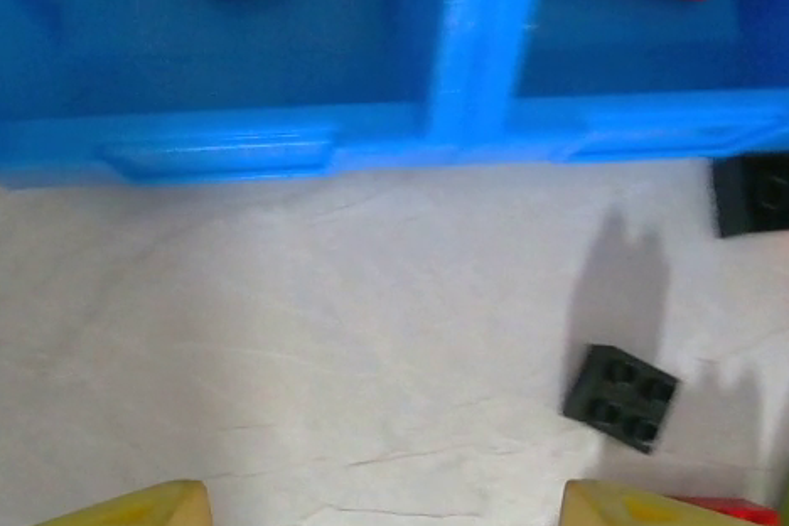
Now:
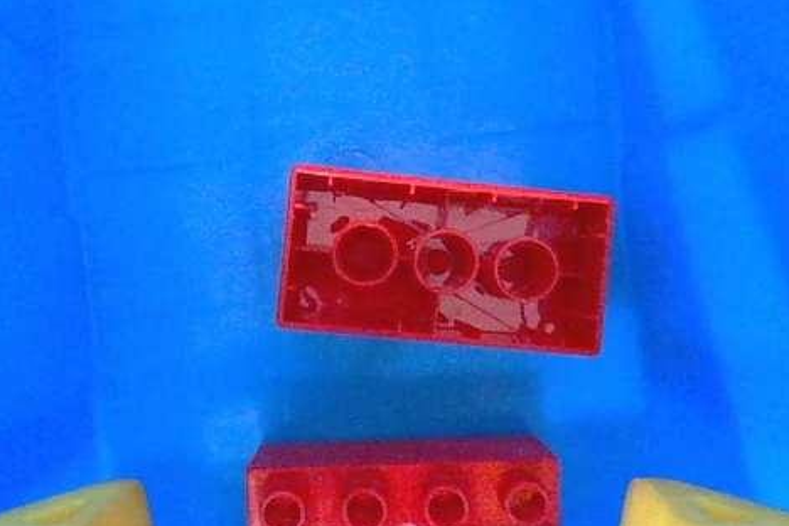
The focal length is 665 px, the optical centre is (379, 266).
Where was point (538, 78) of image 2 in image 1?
out of view
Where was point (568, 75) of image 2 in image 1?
out of view
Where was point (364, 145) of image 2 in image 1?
out of view
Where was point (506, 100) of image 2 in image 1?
out of view
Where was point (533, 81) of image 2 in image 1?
out of view
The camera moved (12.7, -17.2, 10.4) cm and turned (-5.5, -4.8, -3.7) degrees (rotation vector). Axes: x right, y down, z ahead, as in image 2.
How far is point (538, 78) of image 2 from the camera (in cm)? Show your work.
Same point in image 1: out of view, so can't triangulate
Depth ≈ 15.3 cm
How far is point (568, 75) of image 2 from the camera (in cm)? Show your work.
Same point in image 1: out of view, so can't triangulate
Depth ≈ 15.3 cm
